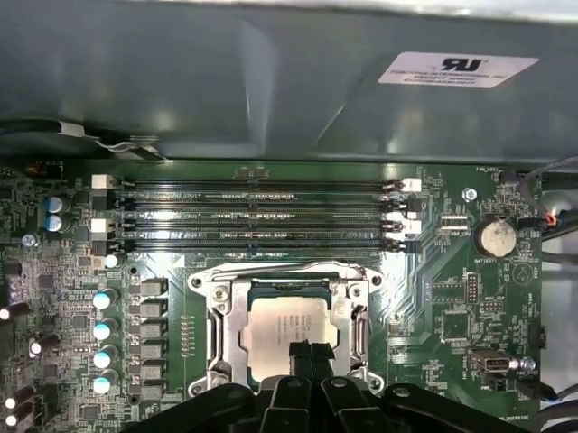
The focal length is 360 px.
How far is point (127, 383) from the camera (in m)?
0.18
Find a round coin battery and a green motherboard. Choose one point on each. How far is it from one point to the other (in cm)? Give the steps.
Round coin battery: pixel (495, 236), depth ~ 19.2 cm
Green motherboard: pixel (433, 298), depth ~ 19.6 cm
Gap in the image plane ~ 4.7 cm
Depth gap = 19.6 - 19.2 = 0.4 cm
Total distance = sqrt(gap in the image plane**2 + depth gap**2) = sqrt(4.7**2 + 0.4**2) = 4.7 cm
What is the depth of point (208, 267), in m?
0.19
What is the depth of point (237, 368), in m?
0.18
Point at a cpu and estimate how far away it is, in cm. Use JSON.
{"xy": [281, 324], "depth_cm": 18.1}
